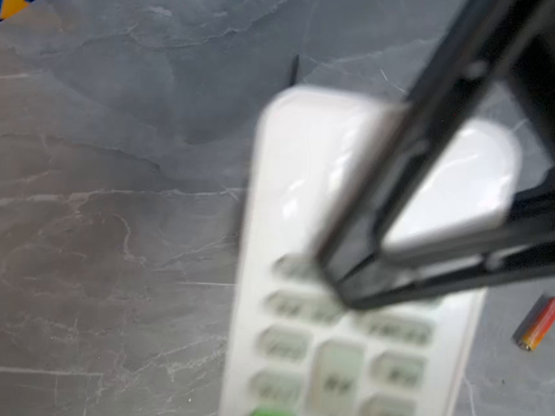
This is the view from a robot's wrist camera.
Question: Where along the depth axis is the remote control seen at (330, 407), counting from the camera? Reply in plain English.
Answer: 100 millimeters or so.

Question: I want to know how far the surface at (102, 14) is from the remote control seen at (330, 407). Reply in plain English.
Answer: I get 439 millimeters.

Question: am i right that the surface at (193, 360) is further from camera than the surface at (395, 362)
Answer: Yes.

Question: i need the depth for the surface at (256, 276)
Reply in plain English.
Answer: Roughly 99 millimeters.

